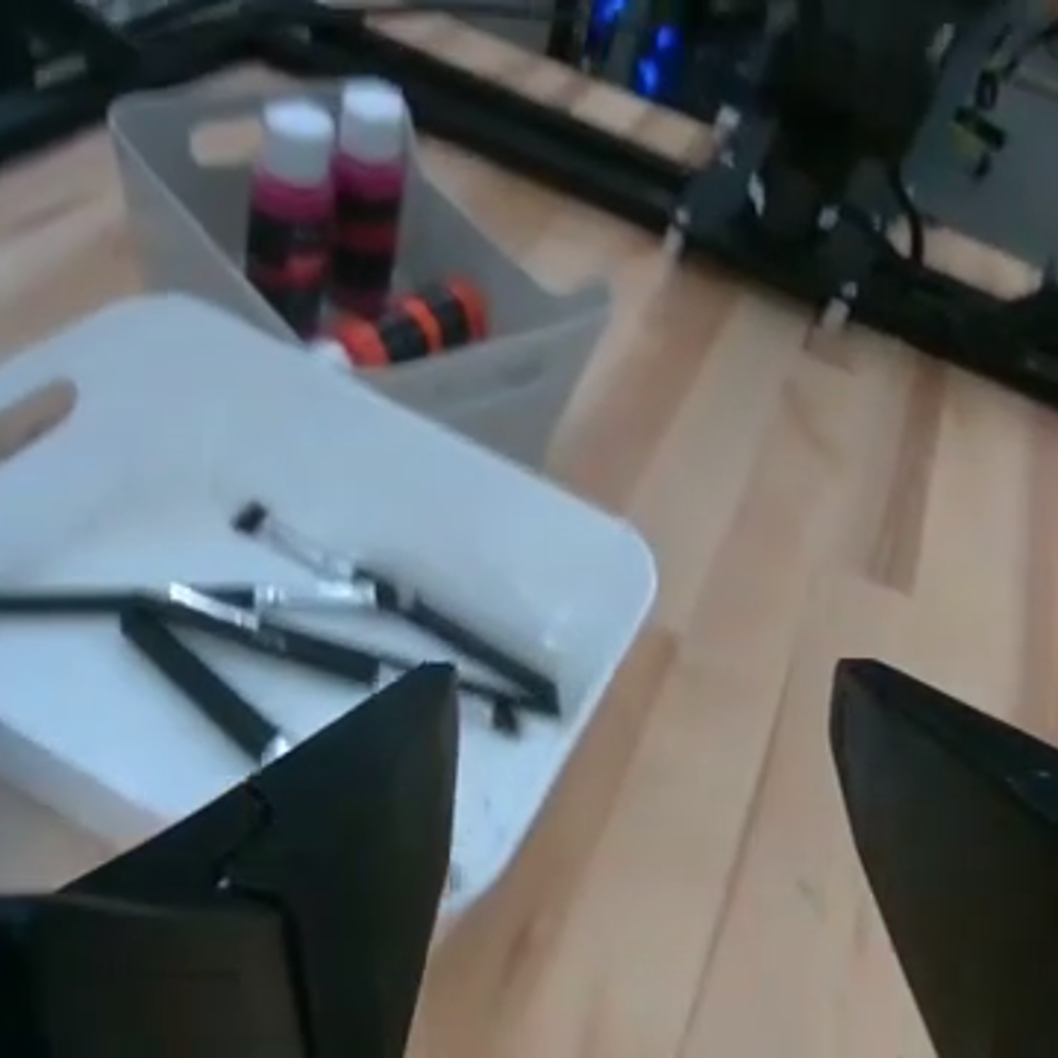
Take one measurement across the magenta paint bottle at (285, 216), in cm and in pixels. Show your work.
Actual size: about 3.2 cm
Endpoints: (251, 213), (333, 221)
Size in pixels = sqrt((333 - 251)^2 + (221 - 213)^2) = 82 px
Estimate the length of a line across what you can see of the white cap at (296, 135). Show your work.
Actual size: about 3.1 cm
Endpoints: (291, 184), (301, 102)
Size in pixels = sqrt((301 - 291)^2 + (184 - 102)^2) = 83 px
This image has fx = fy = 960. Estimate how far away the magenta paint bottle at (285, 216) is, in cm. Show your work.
Distance = focal length * actual size / size in pixels = 960 * 3.2 / 82 = 37.5 cm
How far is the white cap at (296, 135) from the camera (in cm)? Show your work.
Distance = focal length * actual size / size in pixels = 960 * 3.1 / 83 = 35.9 cm
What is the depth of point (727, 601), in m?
0.394
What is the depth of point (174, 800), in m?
0.277
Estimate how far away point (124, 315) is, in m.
0.301
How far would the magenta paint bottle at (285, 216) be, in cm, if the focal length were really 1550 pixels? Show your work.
Distance = focal length * actual size / size in pixels = 1550 * 3.2 / 82 = 60.5 cm
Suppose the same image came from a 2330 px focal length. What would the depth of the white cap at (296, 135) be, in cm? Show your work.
Distance = focal length * actual size / size in pixels = 2330 * 3.1 / 83 = 87.0 cm
